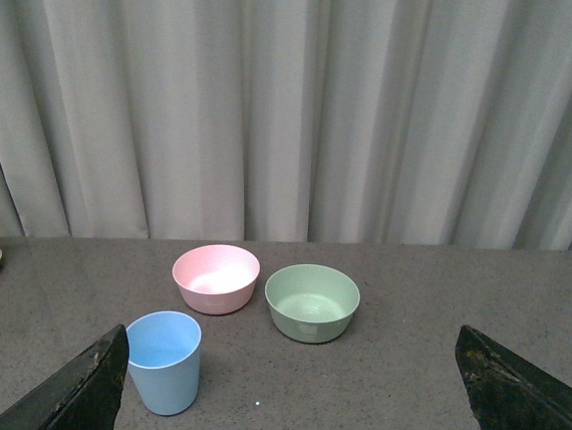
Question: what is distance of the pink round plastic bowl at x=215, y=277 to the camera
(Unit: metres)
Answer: 0.601 m

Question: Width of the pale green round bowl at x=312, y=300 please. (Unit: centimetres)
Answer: 11.4 cm

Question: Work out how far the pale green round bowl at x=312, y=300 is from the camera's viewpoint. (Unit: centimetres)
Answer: 55.0 cm

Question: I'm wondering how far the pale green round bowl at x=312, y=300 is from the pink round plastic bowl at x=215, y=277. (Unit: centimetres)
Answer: 15.0 cm

